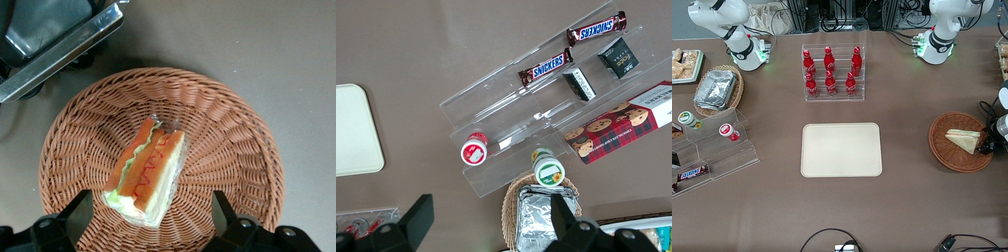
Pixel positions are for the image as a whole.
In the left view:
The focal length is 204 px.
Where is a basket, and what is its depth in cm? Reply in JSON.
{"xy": [231, 157], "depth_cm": 26.9}
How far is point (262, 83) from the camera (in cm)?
26.2
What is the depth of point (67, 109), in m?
0.230
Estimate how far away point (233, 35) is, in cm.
25.3
